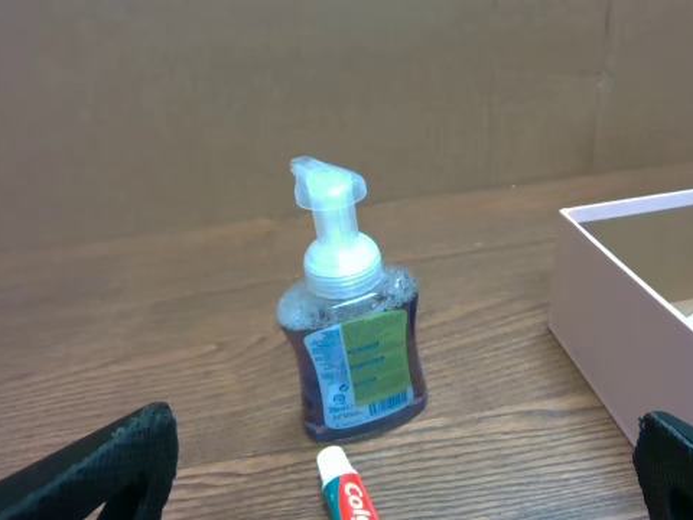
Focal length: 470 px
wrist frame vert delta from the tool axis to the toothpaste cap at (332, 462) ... down by 14.5 cm
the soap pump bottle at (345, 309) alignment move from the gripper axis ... left by 3.4 cm; down by 6.2 cm
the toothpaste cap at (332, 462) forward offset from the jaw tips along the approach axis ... 11.6 cm
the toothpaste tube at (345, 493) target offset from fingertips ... left by 3.3 cm; down by 14.4 cm; forward by 9.5 cm
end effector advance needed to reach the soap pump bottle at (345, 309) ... 14.4 cm
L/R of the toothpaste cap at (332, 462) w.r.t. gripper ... left
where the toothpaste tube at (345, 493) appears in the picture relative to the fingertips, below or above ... below
